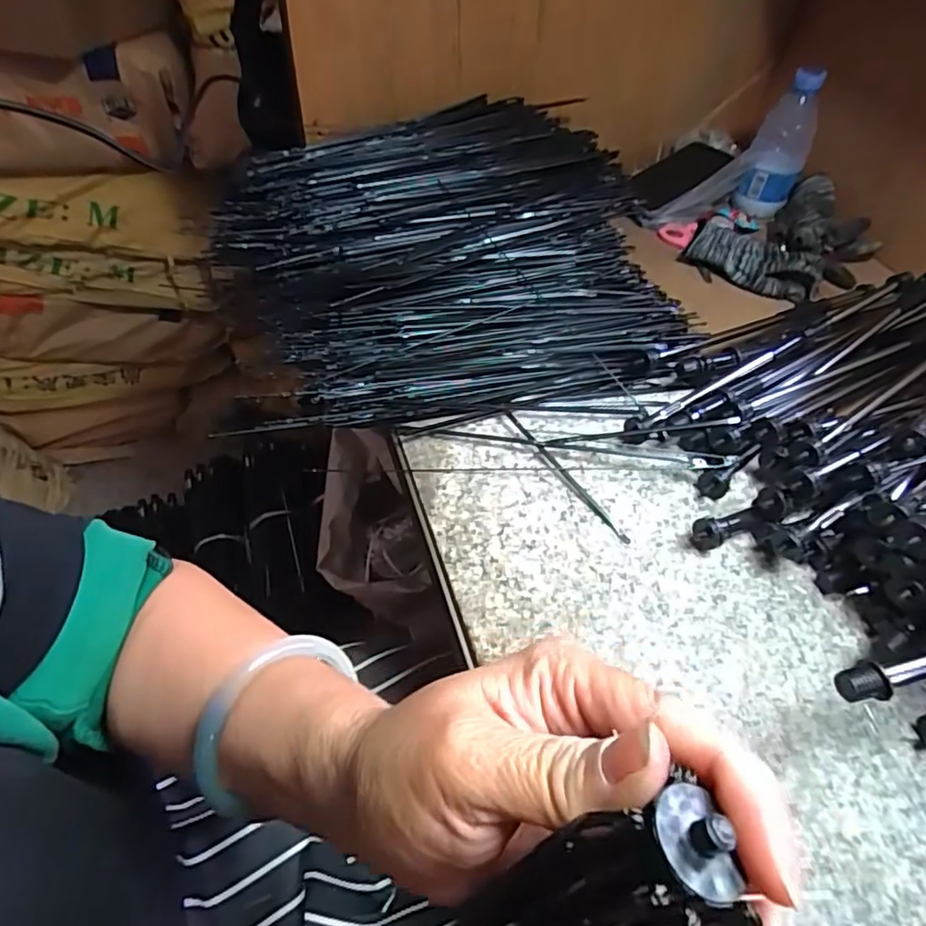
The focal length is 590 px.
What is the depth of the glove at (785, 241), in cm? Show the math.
Endpoints: (681, 259), (878, 244)
Actual size ~ 21.6 cm
Size in the image = sqrt((878 - 681)**2 + (259 - 244)**2) = 198 px
Distance = focal length * actual size / size in the image = 590 * 21.6 / 198 = 64.4 cm
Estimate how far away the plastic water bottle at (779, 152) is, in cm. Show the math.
Endpoints: (813, 68), (751, 218)
Actual size ~ 18.5 cm
Size in the image = sqrt((813 - 751)**2 + (218 - 68)**2) = 162 px
Distance = focal length * actual size / size in the image = 590 * 18.5 / 162 = 67.4 cm
